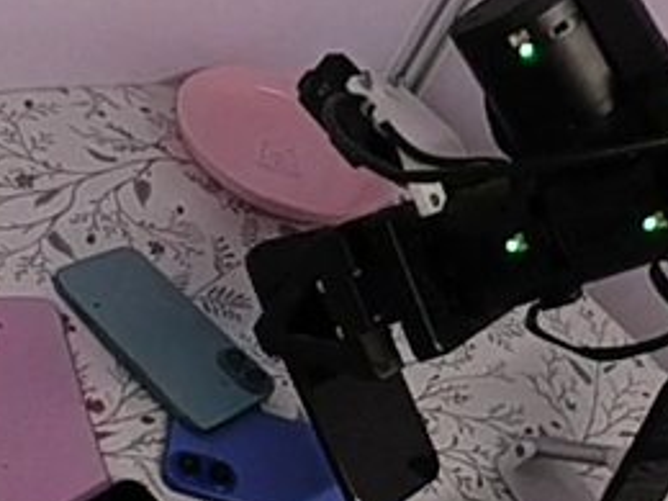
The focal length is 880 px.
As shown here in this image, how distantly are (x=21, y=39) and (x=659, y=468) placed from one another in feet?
1.793

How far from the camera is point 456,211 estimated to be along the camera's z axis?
0.366m

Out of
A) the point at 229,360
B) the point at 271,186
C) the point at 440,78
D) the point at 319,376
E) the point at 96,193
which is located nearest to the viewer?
the point at 319,376

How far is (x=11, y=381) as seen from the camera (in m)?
0.461

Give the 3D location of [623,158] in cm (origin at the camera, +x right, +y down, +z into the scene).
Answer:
(10.7, -3.5, 31.4)

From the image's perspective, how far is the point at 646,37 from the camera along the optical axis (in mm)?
291

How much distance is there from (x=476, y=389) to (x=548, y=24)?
389 millimetres

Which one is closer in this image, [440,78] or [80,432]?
[80,432]

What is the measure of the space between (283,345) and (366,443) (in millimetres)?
63

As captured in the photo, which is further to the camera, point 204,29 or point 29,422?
point 204,29

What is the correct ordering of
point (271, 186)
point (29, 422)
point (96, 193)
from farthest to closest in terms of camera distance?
point (271, 186) → point (96, 193) → point (29, 422)

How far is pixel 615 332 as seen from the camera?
779 mm

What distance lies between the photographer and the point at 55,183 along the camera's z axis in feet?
1.982

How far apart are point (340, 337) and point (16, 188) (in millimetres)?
307

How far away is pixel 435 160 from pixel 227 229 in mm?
301

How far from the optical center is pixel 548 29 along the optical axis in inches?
11.53

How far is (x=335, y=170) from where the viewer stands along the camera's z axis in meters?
0.769

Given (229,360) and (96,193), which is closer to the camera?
(229,360)

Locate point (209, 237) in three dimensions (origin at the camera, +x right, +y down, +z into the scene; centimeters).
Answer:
(-9.1, -0.9, 63.7)

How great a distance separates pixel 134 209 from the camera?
622 mm

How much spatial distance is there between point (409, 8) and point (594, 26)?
639 mm

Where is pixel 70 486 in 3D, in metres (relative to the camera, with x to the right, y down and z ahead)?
(-0.138, 0.119, 0.429)

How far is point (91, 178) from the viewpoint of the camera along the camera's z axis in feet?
2.054
